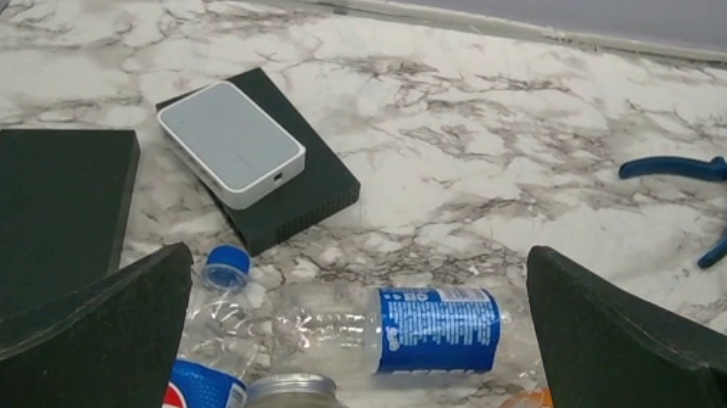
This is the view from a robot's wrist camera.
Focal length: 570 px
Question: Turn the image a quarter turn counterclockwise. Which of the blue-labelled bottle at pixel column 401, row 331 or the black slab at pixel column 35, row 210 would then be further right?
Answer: The blue-labelled bottle.

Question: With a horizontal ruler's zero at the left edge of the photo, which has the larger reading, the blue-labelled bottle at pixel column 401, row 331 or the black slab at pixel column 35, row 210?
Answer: The blue-labelled bottle.

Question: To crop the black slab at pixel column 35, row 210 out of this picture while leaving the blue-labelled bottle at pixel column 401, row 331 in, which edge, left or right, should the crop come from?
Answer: Left.

